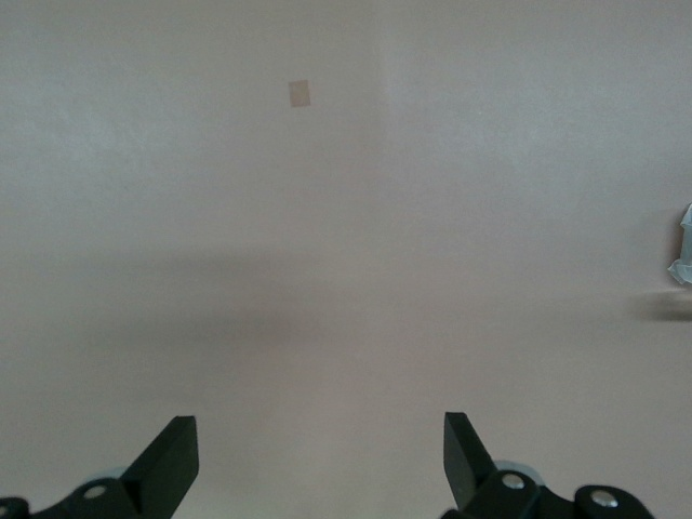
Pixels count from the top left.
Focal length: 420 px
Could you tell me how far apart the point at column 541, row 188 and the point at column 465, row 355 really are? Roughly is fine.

about 24 cm

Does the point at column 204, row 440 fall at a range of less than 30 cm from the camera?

no

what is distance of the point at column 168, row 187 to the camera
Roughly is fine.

about 53 cm

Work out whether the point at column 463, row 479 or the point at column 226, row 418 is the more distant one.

the point at column 226, row 418

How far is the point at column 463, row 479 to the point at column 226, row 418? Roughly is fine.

about 53 cm

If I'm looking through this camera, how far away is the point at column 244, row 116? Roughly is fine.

about 51 cm

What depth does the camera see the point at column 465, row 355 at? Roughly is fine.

about 56 cm

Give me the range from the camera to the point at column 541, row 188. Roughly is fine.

about 52 cm

